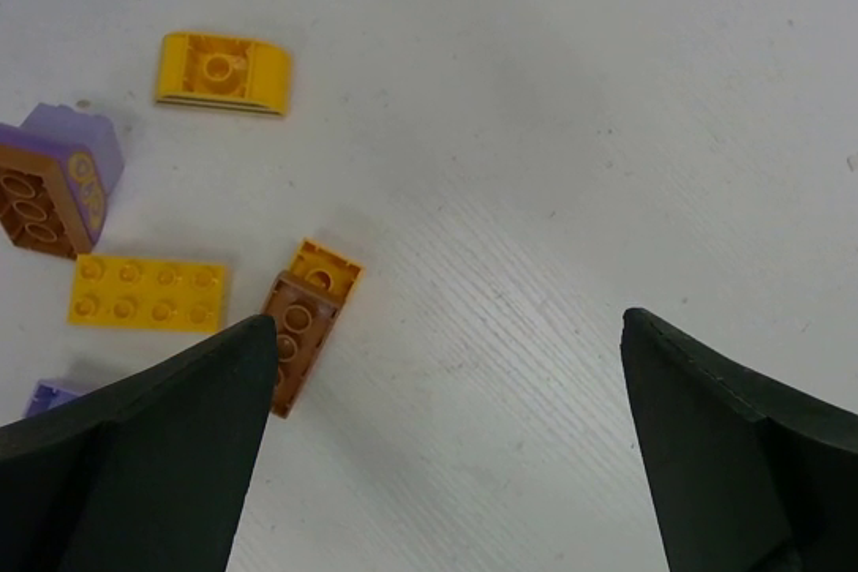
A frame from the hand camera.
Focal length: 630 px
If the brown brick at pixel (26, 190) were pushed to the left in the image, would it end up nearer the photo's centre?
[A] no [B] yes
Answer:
A
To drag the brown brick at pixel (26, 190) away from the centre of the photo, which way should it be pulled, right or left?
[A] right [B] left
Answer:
B
